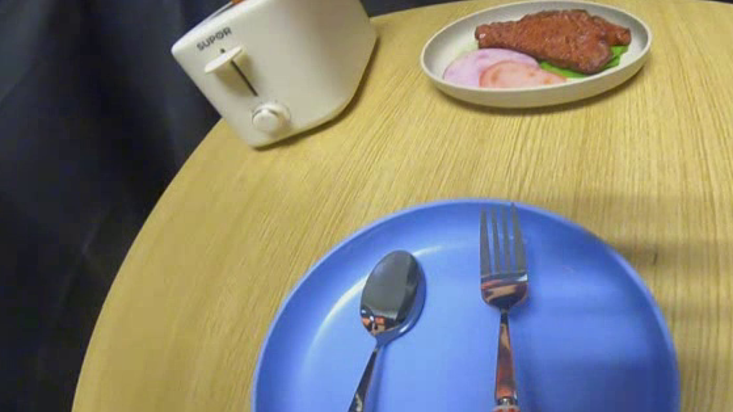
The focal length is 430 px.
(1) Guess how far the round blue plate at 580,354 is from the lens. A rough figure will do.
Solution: 6 inches
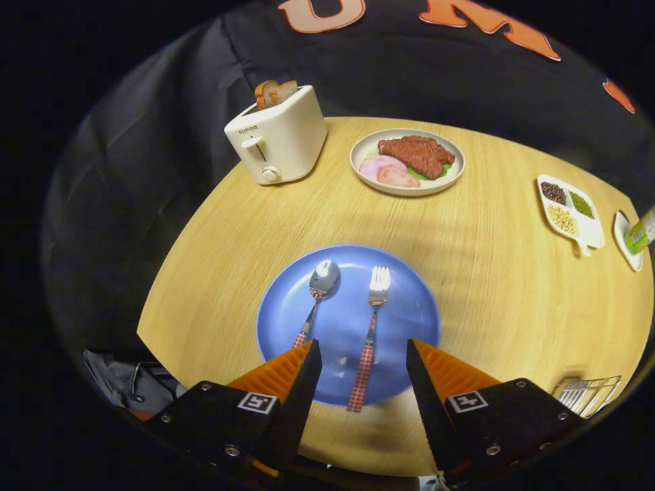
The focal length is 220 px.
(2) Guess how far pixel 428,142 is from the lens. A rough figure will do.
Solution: 14 inches
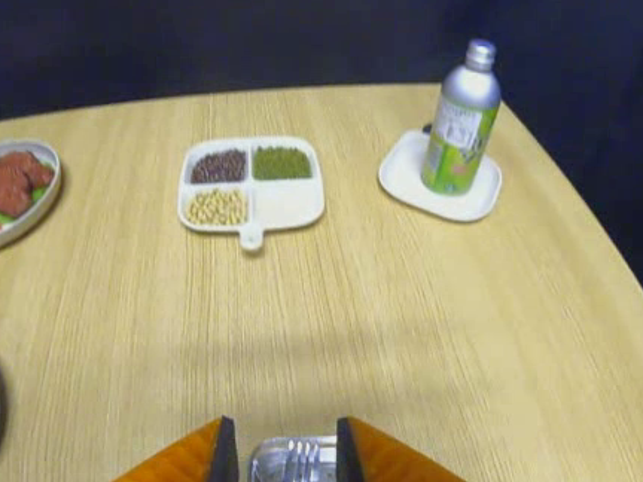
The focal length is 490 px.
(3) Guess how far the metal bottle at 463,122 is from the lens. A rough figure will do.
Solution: 18 inches
